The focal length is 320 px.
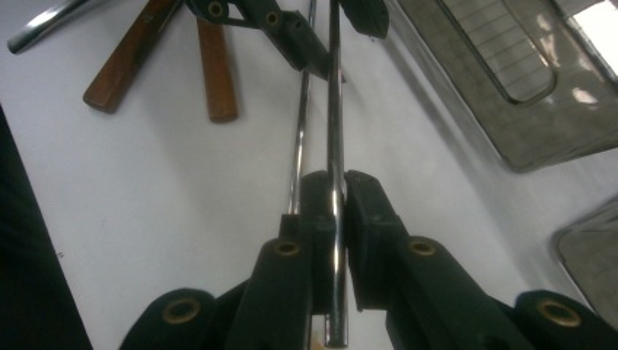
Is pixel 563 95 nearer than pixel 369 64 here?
Yes

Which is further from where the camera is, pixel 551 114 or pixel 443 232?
pixel 443 232

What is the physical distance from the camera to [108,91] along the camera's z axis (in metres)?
0.176

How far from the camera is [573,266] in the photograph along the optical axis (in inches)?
6.51

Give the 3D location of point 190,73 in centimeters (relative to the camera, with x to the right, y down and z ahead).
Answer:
(-7.1, -6.2, 19.0)

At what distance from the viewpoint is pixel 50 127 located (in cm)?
18.1

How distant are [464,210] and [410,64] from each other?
0.093m

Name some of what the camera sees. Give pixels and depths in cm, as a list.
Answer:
- chrome rod [335, 94]: 14.2 cm

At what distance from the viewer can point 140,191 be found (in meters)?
0.175

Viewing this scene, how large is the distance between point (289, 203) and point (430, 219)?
80 mm

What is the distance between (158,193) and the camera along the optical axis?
0.176 metres

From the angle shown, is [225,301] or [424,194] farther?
[424,194]

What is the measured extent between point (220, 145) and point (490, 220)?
16.0cm

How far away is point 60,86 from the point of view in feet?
0.609

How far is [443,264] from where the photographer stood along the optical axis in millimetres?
65

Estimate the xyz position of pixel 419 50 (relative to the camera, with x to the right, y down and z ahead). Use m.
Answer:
(0.069, -0.079, 0.197)

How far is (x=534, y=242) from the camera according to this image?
0.579 feet
